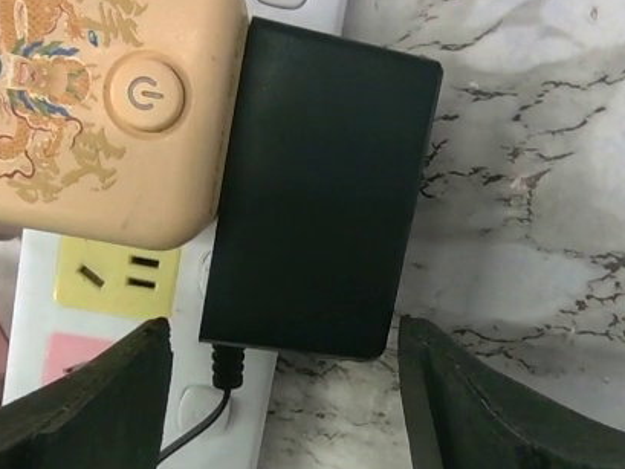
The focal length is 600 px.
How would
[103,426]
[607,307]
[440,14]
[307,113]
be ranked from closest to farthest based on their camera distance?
[103,426] < [307,113] < [607,307] < [440,14]

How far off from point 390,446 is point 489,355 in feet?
0.143

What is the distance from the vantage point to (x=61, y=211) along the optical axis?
0.363ft

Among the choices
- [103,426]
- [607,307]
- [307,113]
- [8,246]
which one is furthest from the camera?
[8,246]

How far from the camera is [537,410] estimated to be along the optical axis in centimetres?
8.6

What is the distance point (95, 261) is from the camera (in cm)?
16.5

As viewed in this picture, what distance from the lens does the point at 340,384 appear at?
0.192 meters

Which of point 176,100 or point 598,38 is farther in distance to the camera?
point 598,38

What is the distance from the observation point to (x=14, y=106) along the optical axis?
0.108 metres

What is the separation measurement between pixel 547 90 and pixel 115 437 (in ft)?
0.441

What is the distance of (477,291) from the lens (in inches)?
6.67

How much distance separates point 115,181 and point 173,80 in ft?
0.069

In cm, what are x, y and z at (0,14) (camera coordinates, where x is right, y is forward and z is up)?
(-5.5, 10.6, 3.9)

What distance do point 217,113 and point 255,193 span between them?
0.81 inches

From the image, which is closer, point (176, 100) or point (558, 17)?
point (176, 100)

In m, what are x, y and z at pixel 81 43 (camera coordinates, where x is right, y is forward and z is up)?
(-0.041, 0.106, 0.034)

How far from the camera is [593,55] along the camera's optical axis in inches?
6.06

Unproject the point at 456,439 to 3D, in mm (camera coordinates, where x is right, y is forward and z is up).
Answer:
(23, 95, -33)

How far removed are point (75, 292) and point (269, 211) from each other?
72 millimetres

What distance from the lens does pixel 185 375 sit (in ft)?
0.576

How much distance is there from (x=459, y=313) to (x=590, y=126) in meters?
0.061

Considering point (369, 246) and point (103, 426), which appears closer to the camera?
point (103, 426)

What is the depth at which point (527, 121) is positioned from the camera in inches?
6.39
